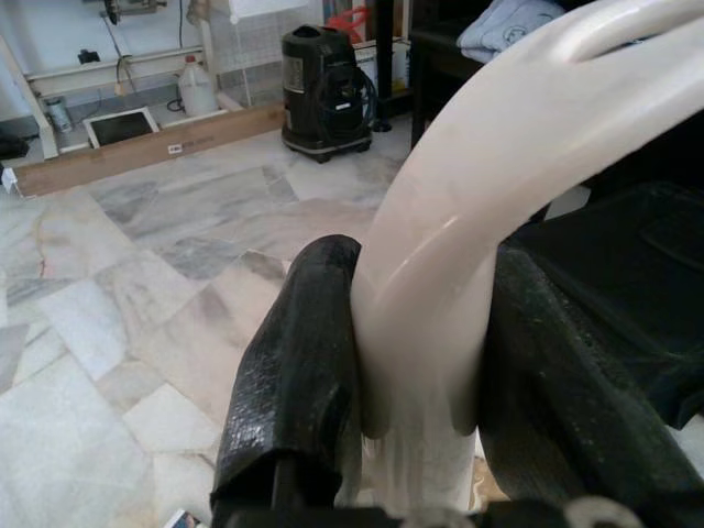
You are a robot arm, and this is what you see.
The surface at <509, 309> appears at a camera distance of 6.2 centimetres.
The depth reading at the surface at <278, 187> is 146.4 centimetres.
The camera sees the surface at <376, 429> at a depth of 7.5 centimetres.
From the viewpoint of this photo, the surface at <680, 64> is 5.9 centimetres away.
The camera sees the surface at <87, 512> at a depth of 73.5 centimetres.
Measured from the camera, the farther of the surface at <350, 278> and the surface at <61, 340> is the surface at <61, 340>.
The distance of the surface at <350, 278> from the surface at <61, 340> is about 115.6 centimetres.
